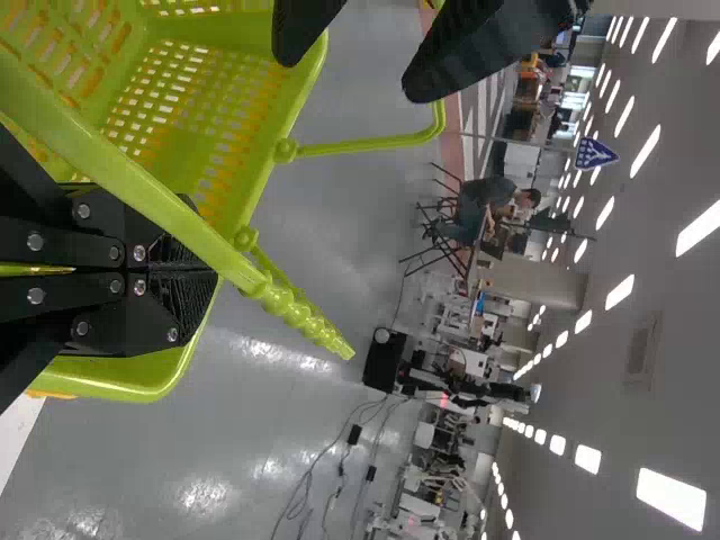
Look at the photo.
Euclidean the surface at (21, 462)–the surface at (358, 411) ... 11 feet
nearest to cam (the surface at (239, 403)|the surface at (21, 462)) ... The surface at (21, 462)
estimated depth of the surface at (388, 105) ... 11 feet
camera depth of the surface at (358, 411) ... 15 feet
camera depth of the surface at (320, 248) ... 9 feet
